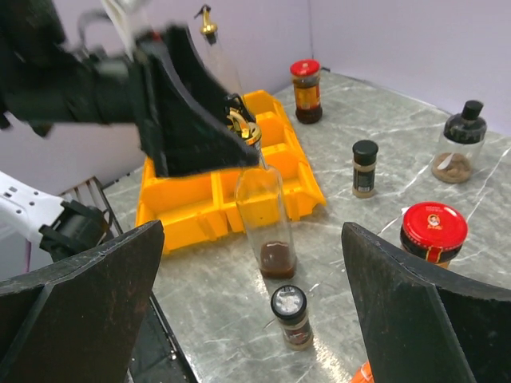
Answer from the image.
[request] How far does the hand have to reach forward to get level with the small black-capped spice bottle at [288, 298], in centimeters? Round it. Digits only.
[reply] 5
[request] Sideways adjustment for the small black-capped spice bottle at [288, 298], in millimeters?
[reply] right 35
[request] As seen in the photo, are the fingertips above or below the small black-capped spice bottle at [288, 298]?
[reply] above
